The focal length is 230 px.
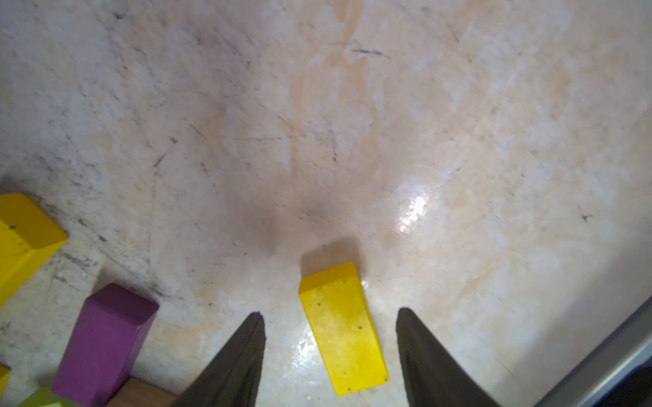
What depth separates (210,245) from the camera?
0.396 feet

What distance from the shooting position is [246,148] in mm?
112

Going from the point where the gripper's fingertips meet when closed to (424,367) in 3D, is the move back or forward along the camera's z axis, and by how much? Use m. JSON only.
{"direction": "back", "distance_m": 0.028}

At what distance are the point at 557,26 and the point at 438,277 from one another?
125 millimetres

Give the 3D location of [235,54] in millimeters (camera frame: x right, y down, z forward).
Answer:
(-42, -62, 104)

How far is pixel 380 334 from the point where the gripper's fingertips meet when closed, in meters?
0.05

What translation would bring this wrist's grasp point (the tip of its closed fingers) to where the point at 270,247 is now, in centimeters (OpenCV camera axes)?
(-3.1, -2.7, 2.6)

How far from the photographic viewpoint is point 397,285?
12.7 centimetres

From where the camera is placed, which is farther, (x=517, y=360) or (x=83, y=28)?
(x=517, y=360)

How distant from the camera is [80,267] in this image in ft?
0.40

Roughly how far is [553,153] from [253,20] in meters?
0.16

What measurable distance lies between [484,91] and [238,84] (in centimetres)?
11.6

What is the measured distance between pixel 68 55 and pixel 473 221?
209 mm

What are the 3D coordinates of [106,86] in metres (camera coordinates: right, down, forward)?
(-0.103, -0.049, 0.106)

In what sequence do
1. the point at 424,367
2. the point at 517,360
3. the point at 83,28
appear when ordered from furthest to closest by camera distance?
the point at 517,360 → the point at 83,28 → the point at 424,367

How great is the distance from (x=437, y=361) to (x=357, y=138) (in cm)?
8.7

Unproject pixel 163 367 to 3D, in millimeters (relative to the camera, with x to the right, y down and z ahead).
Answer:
(-96, 92, 133)

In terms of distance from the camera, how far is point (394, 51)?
0.10 meters

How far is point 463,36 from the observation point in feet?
0.34

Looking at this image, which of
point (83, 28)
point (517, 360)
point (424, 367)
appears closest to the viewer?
point (424, 367)

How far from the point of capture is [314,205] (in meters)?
0.12

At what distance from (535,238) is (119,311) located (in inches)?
8.59

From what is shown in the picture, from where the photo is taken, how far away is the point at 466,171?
116 mm

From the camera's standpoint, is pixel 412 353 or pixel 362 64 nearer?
pixel 412 353

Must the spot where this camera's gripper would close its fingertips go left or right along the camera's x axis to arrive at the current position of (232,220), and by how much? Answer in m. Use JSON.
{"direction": "left", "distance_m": 0.050}

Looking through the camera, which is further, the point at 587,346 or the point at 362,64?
the point at 587,346

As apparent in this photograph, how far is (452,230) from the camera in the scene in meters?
0.12
